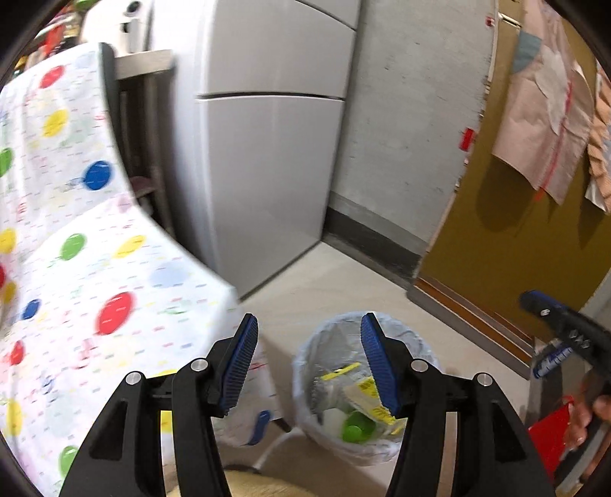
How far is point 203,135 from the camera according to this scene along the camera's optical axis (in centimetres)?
37.0

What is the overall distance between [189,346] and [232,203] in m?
0.428

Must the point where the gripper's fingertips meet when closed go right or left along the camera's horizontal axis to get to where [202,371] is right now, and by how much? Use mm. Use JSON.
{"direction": "left", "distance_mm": 36}

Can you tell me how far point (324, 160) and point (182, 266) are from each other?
2.174 ft

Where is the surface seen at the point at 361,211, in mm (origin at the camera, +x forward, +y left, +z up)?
(938, -219, 200)

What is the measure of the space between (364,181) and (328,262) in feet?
1.175

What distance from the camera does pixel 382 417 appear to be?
1.108 feet

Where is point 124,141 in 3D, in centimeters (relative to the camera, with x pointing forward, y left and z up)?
(56.4, 65.7, 42.5)

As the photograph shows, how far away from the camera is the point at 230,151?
0.434 metres

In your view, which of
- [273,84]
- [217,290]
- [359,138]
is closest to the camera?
[217,290]

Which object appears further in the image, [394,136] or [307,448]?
[394,136]

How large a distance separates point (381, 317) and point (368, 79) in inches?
30.26

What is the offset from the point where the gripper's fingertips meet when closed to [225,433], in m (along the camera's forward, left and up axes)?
(0.019, 0.070, -0.111)

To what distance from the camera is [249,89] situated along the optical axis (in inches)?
14.84

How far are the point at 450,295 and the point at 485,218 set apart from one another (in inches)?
14.03

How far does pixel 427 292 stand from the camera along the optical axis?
0.869 meters

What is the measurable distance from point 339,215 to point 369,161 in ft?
0.928

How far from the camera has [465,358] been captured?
667 millimetres

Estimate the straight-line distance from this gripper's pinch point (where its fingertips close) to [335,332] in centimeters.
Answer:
31.9

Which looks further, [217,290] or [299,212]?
[299,212]

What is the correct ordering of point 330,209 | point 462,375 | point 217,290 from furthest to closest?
point 330,209, point 462,375, point 217,290

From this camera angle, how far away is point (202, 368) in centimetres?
7.0

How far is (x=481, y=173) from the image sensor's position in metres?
0.518

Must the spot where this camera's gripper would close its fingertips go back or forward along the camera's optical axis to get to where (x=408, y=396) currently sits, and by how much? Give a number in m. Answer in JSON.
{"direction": "back", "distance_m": 0.068}

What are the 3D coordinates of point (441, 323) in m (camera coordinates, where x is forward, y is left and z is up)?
(0.782, -0.515, -0.242)

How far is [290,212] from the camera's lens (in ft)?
2.417
